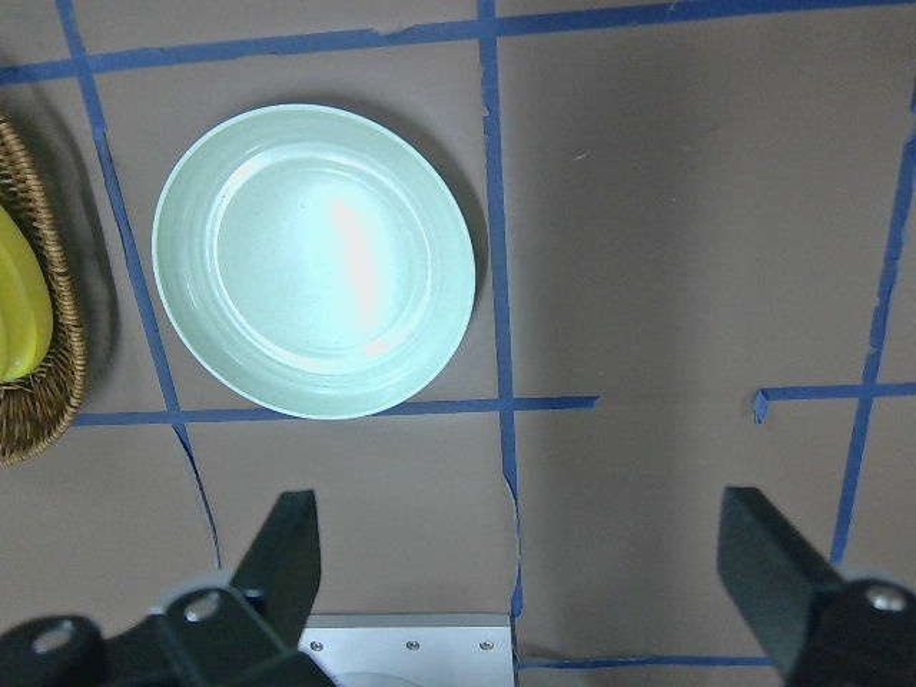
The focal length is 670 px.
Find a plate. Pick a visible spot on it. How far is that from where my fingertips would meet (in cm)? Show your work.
Where the fingertips would meet: pixel (517, 504), depth ≈ 15.9 cm
Plate: pixel (312, 256), depth ≈ 41.8 cm
Ahead = object depth - fingertip depth = 41.8 - 15.9 = 25.9 cm
Right of the fingertips ≈ -10.9 cm
Down from the fingertips ≈ -9.1 cm
Total distance = √(ahead² + right² + down²) = √(25.9² + (-10.9)² + (-9.1)²) = 29.5 cm
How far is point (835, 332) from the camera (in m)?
0.426
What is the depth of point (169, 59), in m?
0.385
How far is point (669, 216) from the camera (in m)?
0.403
